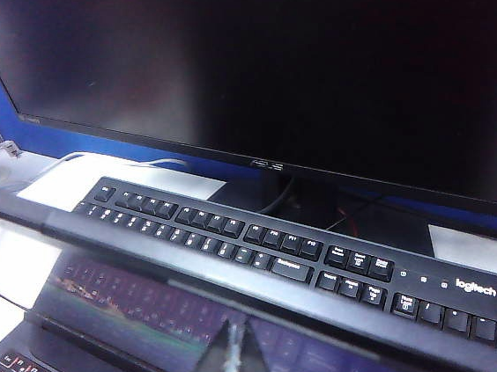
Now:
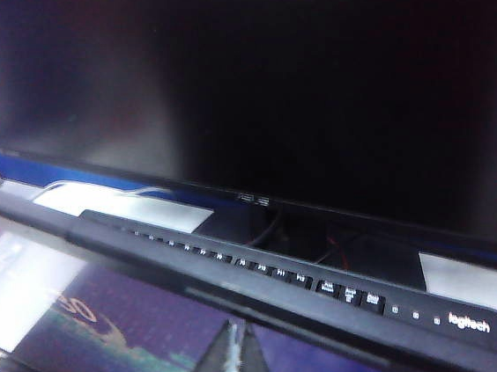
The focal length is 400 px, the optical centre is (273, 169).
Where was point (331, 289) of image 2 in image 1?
[341, 254]
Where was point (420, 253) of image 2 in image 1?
[428, 224]
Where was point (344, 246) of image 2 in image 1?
[354, 216]
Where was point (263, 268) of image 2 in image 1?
[276, 233]
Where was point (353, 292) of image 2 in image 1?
[363, 256]
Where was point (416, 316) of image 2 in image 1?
[424, 280]
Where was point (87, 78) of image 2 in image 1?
[108, 44]
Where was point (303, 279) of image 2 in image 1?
[314, 244]
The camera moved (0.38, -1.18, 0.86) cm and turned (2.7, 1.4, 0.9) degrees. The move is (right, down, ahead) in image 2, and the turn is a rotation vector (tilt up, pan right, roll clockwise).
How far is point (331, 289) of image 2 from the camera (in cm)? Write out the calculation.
Match in image 1: (341, 254)
Lens distortion: small
Corrected for the turn = (341, 254) rotated by (-2.7, -1.4, -0.9) degrees = (333, 273)
Shift in y = 273 - 289 = -16 px
Pixels from centre = 273 - 169 = 104 px
Depth = (focal length * move down - pixels from centre * move ahead) / shift = (400 * (-1.18) - 104 * 0.86) / (-16) = (-472 - 89.44) / (-16) = -561.44 / (-16) = 35.1 cm
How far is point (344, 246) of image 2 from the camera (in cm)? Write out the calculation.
Match in image 1: (354, 216)
Lens distortion: small
Corrected for the turn = (354, 216) rotated by (-2.7, -1.4, -0.9) degrees = (345, 234)
Shift in y = 234 - 246 = -12 px
Pixels from centre = 234 - 169 = 65 px
Depth = (focal length * move down - pixels from centre * move ahead) / shift = (400 * (-1.18) - 65 * 0.86) / (-12) = (-472 - 55.9) / (-12) = -527.9 / (-12) = 44.0 cm
